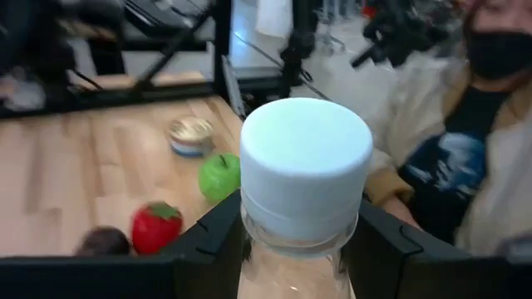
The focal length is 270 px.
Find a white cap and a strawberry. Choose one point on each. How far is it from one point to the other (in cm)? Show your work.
White cap: pixel (307, 144), depth ≈ 6.8 cm
Strawberry: pixel (158, 219), depth ≈ 32.3 cm
Gap in the image plane ≈ 16.5 cm
Depth gap = 32.3 - 6.8 = 25.5 cm
Straight-line distance = √(gap in the image plane² + depth gap²) = √(16.5² + 25.5²) = 30.4 cm
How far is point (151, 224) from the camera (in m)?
0.32
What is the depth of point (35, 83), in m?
0.53
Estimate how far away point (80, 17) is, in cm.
27.4
